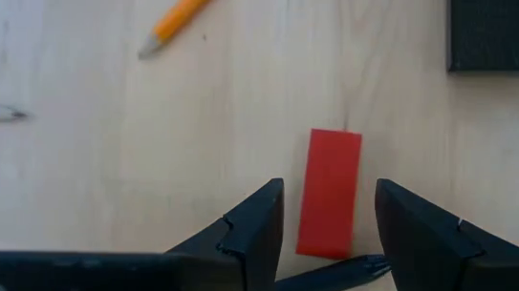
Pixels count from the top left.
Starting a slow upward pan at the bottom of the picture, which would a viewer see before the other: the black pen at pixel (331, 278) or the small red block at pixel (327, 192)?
the black pen
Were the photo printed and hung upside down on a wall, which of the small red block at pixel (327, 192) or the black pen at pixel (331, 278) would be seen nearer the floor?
the small red block
